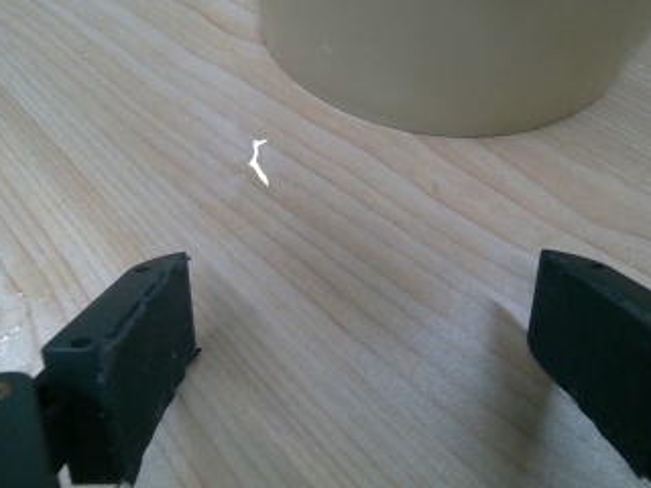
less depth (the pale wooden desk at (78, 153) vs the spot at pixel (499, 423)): spot at pixel (499, 423)
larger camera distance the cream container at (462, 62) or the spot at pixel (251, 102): spot at pixel (251, 102)
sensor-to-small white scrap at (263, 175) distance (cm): 12.6
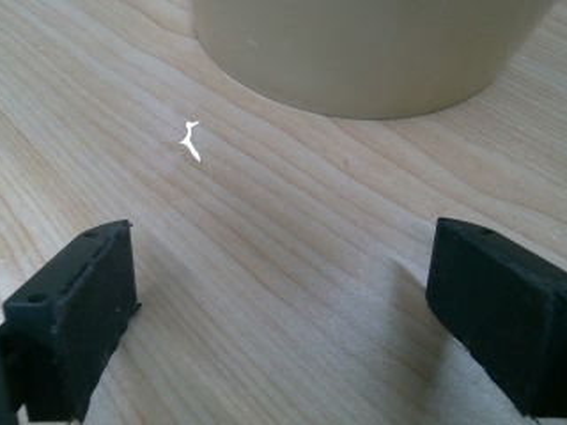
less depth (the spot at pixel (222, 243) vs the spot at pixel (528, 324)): spot at pixel (528, 324)
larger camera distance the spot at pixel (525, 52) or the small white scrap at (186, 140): spot at pixel (525, 52)
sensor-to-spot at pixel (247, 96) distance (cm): 13.7
